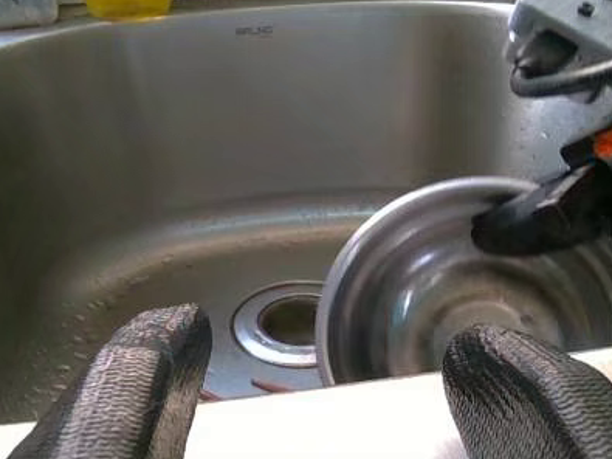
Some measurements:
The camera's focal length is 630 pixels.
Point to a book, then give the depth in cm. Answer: I can't spot any book.
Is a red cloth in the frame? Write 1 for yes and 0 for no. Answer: 0
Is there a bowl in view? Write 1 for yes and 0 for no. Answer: 1
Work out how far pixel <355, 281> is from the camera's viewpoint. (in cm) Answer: Depth: 27.1 cm.
